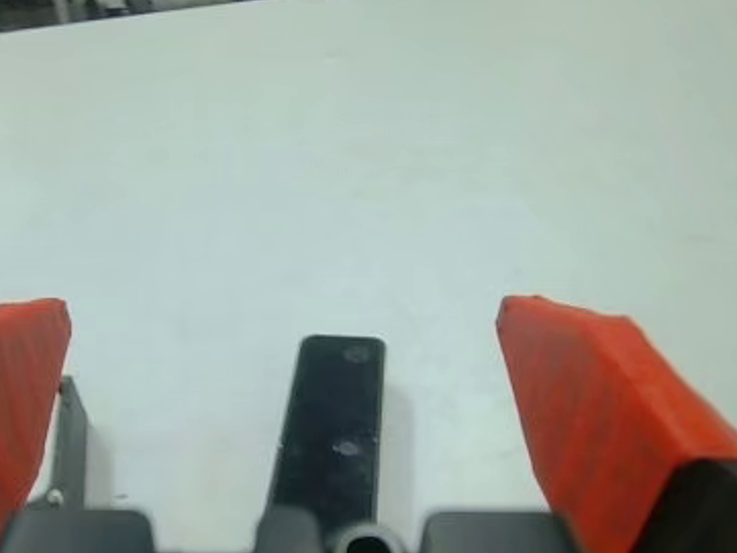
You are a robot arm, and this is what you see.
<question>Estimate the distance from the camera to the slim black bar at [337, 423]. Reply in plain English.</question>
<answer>Depth: 16.1 centimetres.</answer>
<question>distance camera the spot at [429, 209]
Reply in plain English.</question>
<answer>Close to 29.2 centimetres.</answer>
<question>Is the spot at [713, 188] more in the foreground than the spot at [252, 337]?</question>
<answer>no</answer>
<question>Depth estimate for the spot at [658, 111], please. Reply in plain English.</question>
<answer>It's 38.1 centimetres away.</answer>
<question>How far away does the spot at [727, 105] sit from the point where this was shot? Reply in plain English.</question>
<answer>It's roughly 38.8 centimetres from the lens.</answer>
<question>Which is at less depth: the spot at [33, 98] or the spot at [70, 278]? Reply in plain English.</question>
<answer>The spot at [70, 278], by the look of it.</answer>
